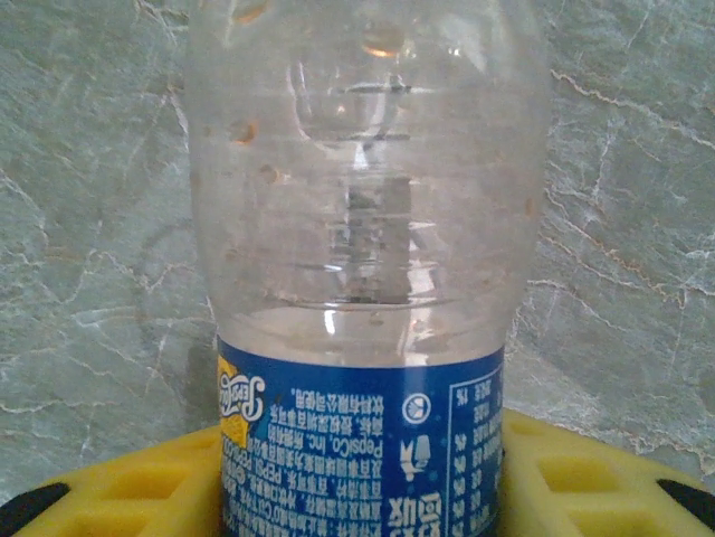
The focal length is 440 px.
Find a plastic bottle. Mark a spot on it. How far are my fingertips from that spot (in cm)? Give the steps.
Where the fingertips would meet: at (357, 432), depth ≈ 9.4 cm
Plastic bottle: at (378, 425), depth ≈ 5.7 cm
Forward = object depth - fingertip depth = 5.7 - 9.4 = -3.7 cm
Right of the fingertips ≈ 0.2 cm
Down from the fingertips ≈ -1.4 cm
Total distance = √(forward² + right² + down²) = √((-3.7)² + 0.2² + (-1.4)²) = 4.0 cm
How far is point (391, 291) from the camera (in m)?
0.067
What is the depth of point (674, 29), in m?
0.128
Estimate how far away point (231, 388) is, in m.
0.064
